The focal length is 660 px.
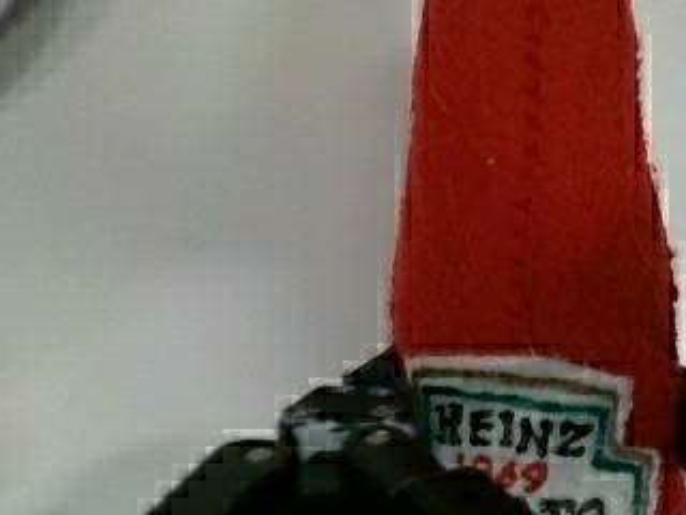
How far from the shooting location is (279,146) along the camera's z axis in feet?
0.754

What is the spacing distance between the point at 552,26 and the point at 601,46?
0.012 metres

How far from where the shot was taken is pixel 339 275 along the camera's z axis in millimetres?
220

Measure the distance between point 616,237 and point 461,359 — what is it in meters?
0.042

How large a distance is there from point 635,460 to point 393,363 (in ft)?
0.175

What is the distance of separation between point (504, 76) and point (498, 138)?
1.5 cm

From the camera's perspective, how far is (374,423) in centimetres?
11.6

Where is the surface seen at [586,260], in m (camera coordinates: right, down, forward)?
(0.051, 0.001, 0.136)

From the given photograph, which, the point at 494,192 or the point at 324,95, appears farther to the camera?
the point at 324,95

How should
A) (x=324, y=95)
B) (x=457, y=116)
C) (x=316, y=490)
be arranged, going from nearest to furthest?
(x=316, y=490), (x=457, y=116), (x=324, y=95)

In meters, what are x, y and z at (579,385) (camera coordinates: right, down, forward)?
(0.049, 0.026, 0.133)

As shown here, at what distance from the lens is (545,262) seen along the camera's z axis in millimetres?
137

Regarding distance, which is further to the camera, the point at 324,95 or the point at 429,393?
the point at 324,95

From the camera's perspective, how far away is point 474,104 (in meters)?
0.144

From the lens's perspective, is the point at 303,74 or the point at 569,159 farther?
the point at 303,74

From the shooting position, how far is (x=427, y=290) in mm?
139

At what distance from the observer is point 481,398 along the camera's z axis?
13.4 centimetres

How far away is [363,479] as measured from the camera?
0.330 ft

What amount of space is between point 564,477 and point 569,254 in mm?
45

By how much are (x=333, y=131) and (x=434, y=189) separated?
3.70 inches

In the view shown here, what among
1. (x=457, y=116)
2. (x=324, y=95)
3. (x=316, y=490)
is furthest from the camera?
(x=324, y=95)

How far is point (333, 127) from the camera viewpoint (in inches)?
8.99

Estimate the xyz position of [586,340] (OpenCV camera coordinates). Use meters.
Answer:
(0.050, 0.017, 0.134)
